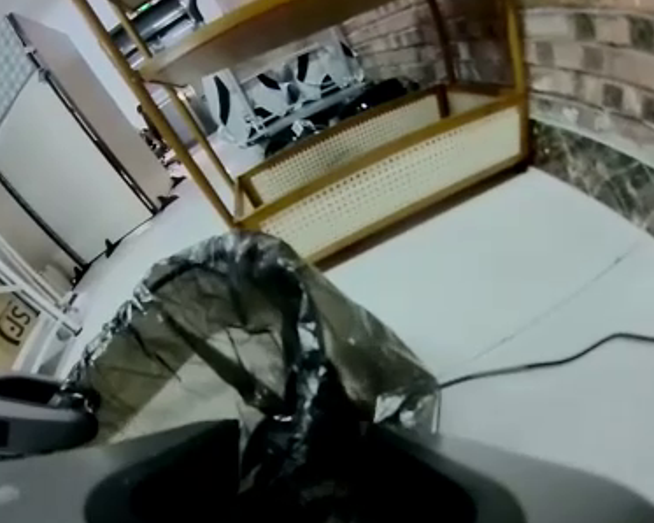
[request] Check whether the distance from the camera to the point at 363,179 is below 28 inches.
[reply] Yes
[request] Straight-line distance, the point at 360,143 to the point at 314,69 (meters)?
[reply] Around 0.673 meters
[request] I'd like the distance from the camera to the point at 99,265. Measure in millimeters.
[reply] Around 1567 millimeters
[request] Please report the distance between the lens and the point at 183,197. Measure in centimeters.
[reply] Around 171.0 centimeters
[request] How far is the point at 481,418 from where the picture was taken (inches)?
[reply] Around 10.2 inches
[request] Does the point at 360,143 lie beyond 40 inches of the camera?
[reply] No
